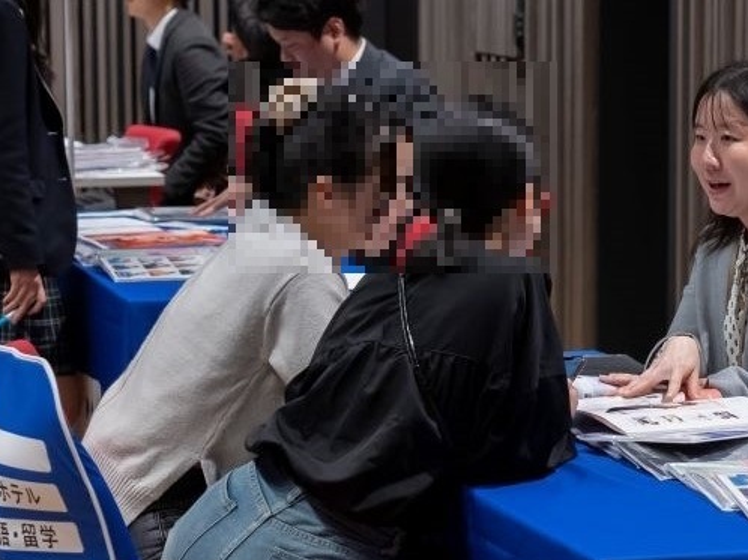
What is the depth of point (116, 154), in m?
6.250
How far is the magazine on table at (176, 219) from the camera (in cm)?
508.6
